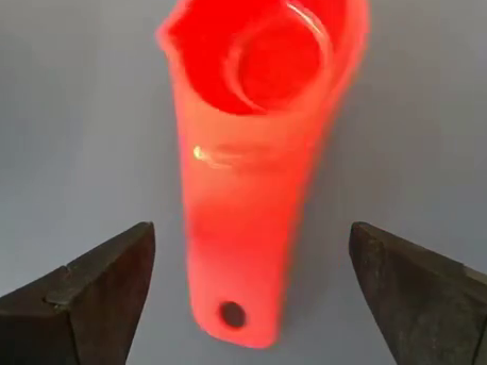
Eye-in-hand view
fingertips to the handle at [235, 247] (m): 0.006 to the left, 0.002 down and 0.003 back
